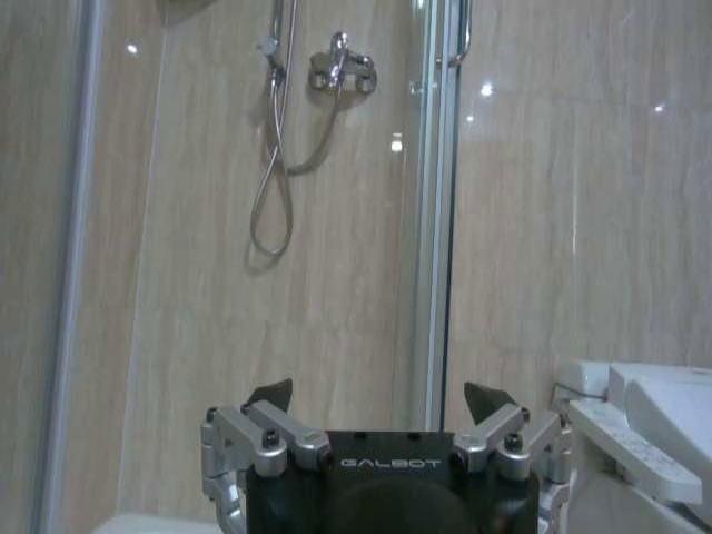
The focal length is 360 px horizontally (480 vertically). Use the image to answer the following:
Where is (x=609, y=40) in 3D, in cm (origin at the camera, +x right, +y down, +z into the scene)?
(76.6, -53.6, 112.9)

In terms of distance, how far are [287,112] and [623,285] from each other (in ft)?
3.502

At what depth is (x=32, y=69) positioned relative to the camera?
2.271ft

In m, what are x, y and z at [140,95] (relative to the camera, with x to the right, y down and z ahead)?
(-0.620, -0.366, 1.003)

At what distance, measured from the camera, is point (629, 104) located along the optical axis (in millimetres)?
1114

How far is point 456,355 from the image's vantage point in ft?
3.418

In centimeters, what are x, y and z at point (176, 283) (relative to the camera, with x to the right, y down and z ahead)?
(-53.5, 2.8, 103.4)

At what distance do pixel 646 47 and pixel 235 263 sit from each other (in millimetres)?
1350

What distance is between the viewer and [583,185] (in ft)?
3.583

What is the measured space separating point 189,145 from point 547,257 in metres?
1.090

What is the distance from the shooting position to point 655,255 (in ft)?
3.527

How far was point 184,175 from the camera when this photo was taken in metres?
1.062

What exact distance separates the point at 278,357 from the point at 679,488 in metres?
0.862

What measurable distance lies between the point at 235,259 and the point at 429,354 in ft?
2.124

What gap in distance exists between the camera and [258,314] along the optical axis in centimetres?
103.2

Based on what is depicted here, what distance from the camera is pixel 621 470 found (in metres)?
0.761

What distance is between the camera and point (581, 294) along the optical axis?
1062 mm

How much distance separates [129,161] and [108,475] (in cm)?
63.0
